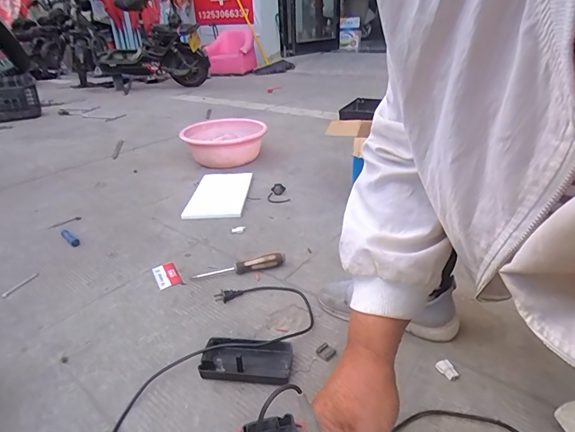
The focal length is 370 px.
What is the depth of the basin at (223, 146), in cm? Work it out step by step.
Edges: (178, 136), (267, 129)
Actual span across the line of sight ~ 37.7 cm
Span in the image = sqrt((267 - 178)**2 + (136 - 129)**2) = 89 px
Distance = focal length * actual span / span in the image = 370 * 37.7 / 89 = 156.7 cm
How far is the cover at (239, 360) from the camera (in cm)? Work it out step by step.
Edges: (200, 359), (292, 364)
Actual span across the line of sight ~ 15.1 cm
Span in the image = sqrt((292 - 200)**2 + (364 - 359)**2) = 92 px
Distance = focal length * actual span / span in the image = 370 * 15.1 / 92 = 60.7 cm
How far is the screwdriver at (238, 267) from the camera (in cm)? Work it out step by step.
Edges: (192, 279), (284, 256)
Actual span across the line of sight ~ 21.7 cm
Span in the image = sqrt((284 - 192)**2 + (279 - 256)**2) = 95 px
Distance = focal length * actual span / span in the image = 370 * 21.7 / 95 = 84.5 cm
